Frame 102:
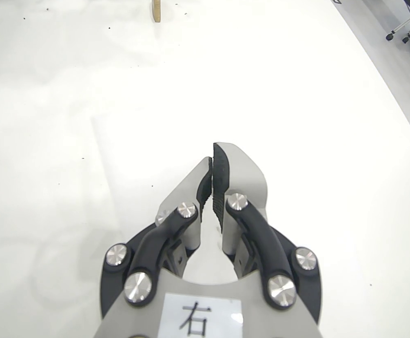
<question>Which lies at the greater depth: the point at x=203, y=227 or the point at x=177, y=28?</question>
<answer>the point at x=177, y=28</answer>
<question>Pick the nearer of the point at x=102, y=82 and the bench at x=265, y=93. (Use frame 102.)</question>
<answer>the point at x=102, y=82</answer>
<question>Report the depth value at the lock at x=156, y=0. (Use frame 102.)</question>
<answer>24.1 cm</answer>
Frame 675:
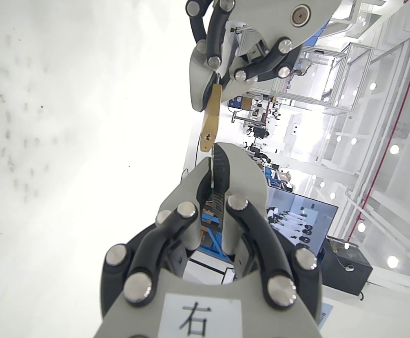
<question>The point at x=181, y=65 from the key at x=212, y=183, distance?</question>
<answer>33.8 cm</answer>
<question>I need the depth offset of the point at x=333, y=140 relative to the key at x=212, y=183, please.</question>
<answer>567.1 cm</answer>
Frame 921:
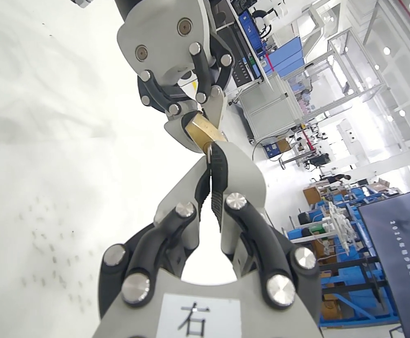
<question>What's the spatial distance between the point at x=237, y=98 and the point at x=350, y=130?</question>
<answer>403.7 cm</answer>
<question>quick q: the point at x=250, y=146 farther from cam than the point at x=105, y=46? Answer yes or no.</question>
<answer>yes</answer>
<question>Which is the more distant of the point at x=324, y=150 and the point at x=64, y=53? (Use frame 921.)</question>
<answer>the point at x=324, y=150</answer>
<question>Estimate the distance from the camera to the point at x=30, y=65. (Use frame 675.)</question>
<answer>14.3 cm</answer>
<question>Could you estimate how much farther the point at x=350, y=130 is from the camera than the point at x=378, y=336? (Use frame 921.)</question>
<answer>312.0 cm</answer>
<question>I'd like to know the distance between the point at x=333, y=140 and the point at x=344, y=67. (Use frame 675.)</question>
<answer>326.4 cm</answer>
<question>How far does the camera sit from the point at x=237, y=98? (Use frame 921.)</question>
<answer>342.7 cm</answer>
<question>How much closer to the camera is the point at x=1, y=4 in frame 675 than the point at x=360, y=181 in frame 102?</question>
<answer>14.4 cm</answer>
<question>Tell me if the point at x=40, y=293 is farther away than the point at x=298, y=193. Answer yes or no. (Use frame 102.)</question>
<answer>no</answer>
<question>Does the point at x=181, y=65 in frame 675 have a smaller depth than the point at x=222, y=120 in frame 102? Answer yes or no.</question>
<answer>no</answer>
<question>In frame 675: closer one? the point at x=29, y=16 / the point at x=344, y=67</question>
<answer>the point at x=29, y=16</answer>
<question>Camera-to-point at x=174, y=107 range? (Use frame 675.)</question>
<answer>39.8 cm</answer>
